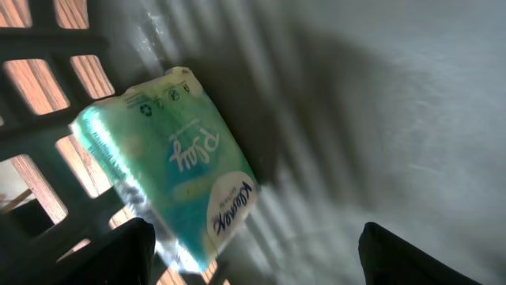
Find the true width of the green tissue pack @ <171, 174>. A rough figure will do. Just about 7 cm.
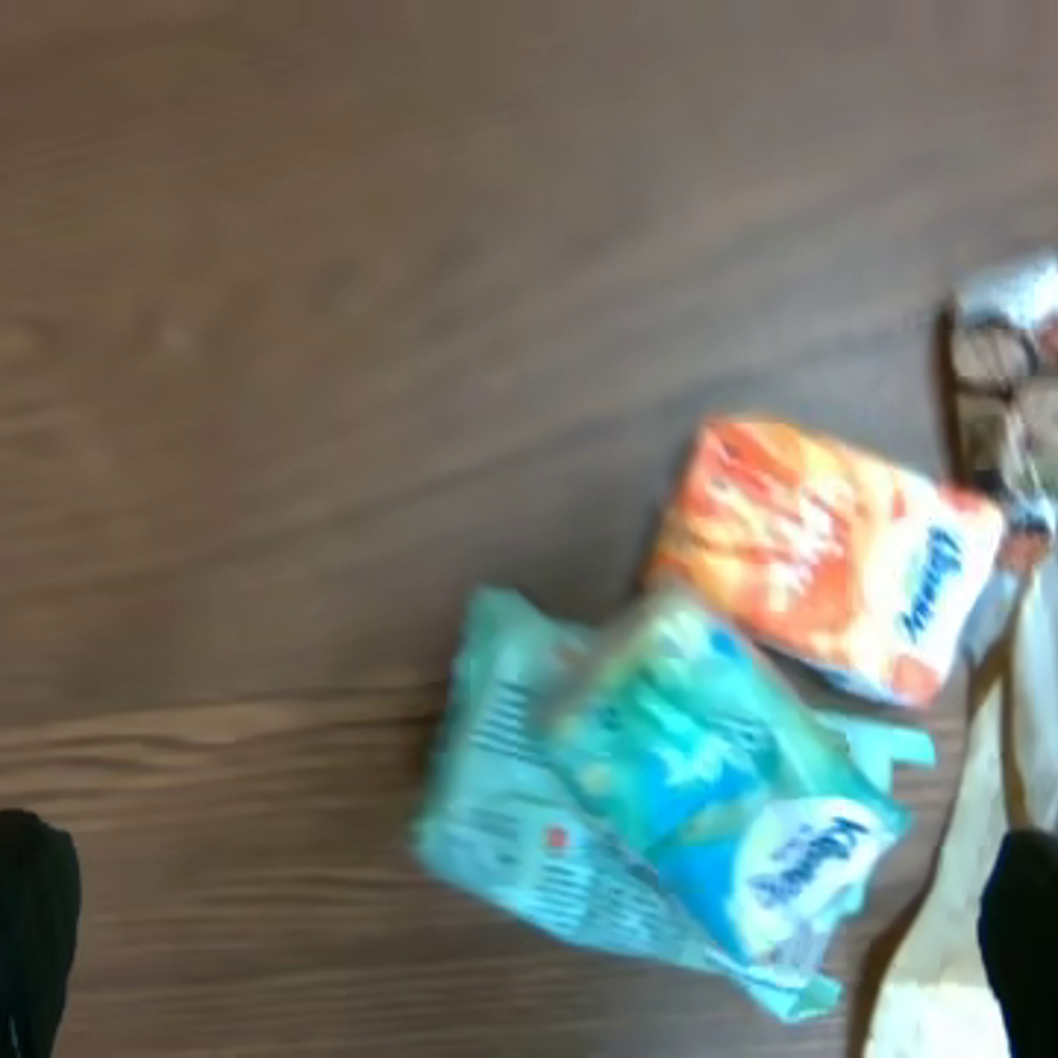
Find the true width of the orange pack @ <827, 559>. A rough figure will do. Just about 5 cm.
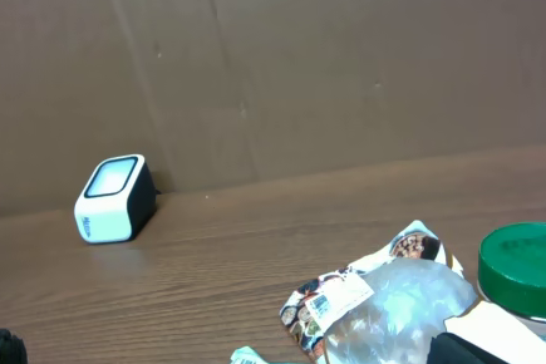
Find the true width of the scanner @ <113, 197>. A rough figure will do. Just about 12 cm.
